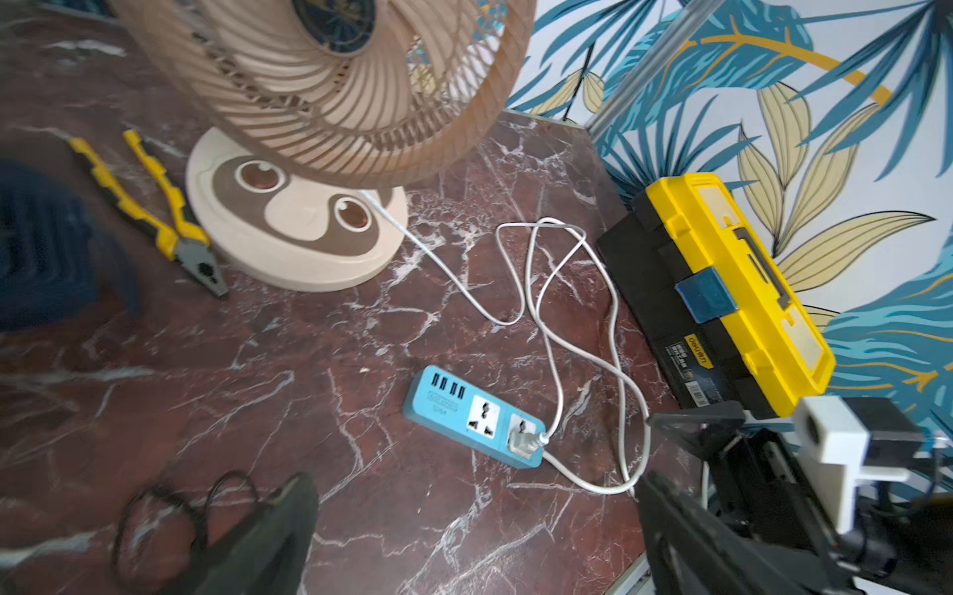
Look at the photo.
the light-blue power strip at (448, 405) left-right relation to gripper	left
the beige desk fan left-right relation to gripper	left
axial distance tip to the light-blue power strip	195 millimeters
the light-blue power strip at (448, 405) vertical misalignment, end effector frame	down: 160 millimeters
